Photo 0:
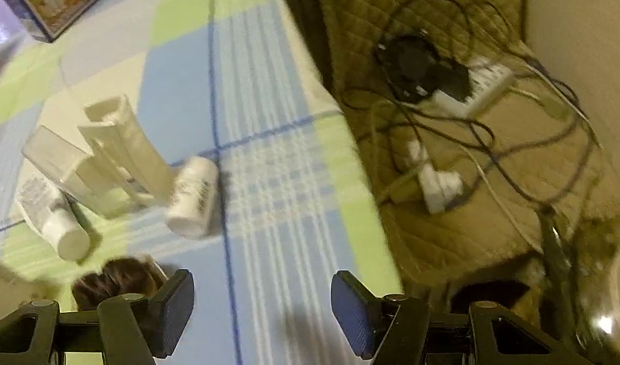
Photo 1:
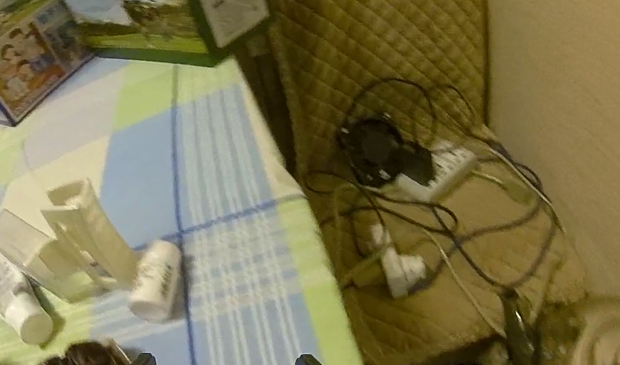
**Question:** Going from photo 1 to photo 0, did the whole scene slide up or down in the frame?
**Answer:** up

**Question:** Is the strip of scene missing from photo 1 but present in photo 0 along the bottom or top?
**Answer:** bottom

